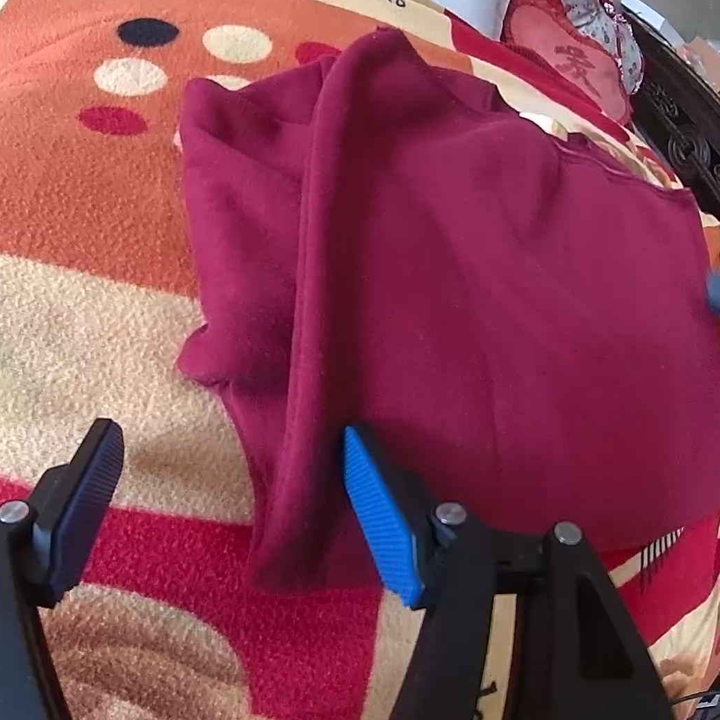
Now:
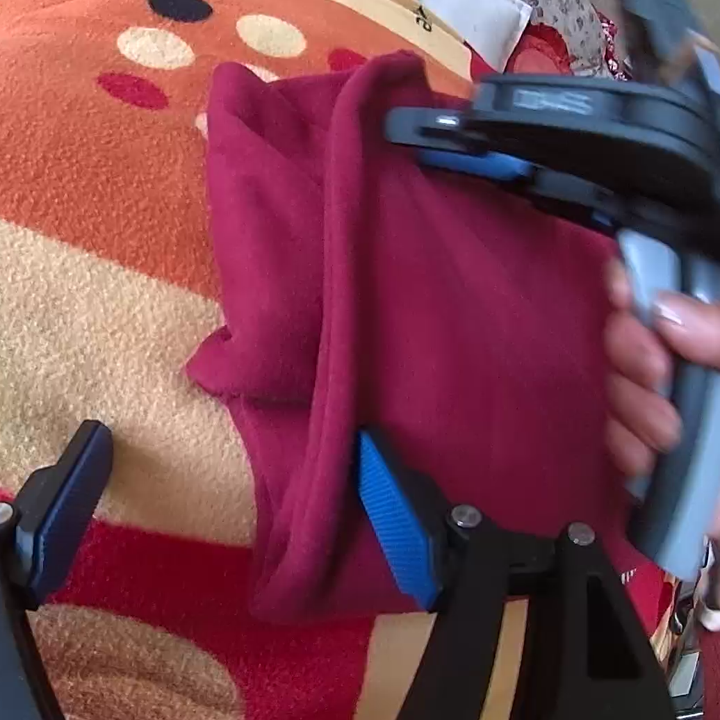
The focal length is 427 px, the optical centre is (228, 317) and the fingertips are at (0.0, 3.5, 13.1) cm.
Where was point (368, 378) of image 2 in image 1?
[346, 355]
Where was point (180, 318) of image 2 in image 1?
[169, 319]
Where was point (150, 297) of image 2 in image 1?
[140, 304]
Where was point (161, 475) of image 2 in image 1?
[165, 459]
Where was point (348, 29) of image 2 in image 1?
[315, 22]
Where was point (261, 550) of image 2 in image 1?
[259, 526]
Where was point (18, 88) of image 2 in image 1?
[8, 138]
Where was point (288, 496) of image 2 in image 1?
[275, 474]
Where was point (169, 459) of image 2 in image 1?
[172, 444]
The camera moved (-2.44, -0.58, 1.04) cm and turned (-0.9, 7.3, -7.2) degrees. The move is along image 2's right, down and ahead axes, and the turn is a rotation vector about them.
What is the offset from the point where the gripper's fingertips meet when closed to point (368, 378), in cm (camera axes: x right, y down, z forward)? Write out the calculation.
In image 1: (346, 355)
Lens distortion: small
Without the rotation = (346, 355) rotated by (0.9, -7.3, 7.2) degrees = (284, 358)
Parallax in x = 284 − 368 = -84 px
Pixels from centre = 284 − 228 = 56 px
Depth = (focal length × move right − pixels from centre × move ahead) ÷ parallax = (427 × (-2.44) − 56 × 1.04) ÷ (-84) = (-1041.88 − 58.24) ÷ (-84) = -1100.12 ÷ (-84) = 13.1 cm
Right of the camera ≈ 4.5 cm
Down from the camera ≈ 2.0 cm
From the fingertips = (right, down, depth) − fingertips = (4.5, 2.0, 13.1) − (0.0, 3.5, 13.1) = (4.5, -1.5, 0.0) cm
Between the fingers? maybe
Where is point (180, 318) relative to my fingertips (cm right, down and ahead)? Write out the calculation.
In image 1: (169, 319)
Lens distortion: small
Without the rotation = (169, 319) rotated by (0.9, -7.3, 7.2) degrees = (113, 301)
Parallax in x = 113 − 180 = -67 px
Pixels from centre = 113 − 228 = -115 px
Depth = (focal length × move right − pixels from centre × move ahead) ÷ parallax = (427 × (-2.44) − (-115) × 1.04) ÷ (-67) = (-1041.88 − (-119.6)) ÷ (-67) = -922.28 ÷ (-67) = 13.8 cm
Right of the camera = (x − centre x) × depth ÷ focal length = (180 − 228) × 13.8 ÷ 427 = -1.6 cm
Down from the camera = (y − centre y) × depth ÷ focal length = (318 − 317) × 13.8 ÷ 427 = 0.0 cm
From the fingertips = (right, down, depth) − fingertips = (-1.6, 0.0, 13.8) − (0.0, 3.5, 13.1) = (-1.6, -3.5, 0.7) cm
Between the fingers? no
